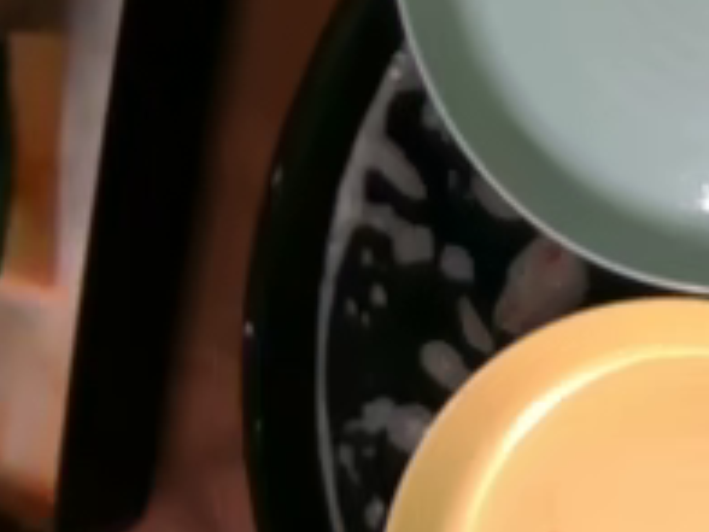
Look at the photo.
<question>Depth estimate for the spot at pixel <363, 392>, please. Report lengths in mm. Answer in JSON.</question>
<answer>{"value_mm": 364}</answer>
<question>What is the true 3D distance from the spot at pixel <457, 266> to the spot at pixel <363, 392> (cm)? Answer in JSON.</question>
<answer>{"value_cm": 5.3}</answer>
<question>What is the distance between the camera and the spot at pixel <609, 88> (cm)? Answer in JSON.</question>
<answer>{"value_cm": 29.6}</answer>
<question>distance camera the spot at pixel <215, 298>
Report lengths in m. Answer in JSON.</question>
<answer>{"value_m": 0.407}</answer>
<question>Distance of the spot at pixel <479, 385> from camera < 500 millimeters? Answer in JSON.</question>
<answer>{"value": true}</answer>
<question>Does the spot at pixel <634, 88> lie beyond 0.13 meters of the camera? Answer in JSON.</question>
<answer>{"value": true}</answer>
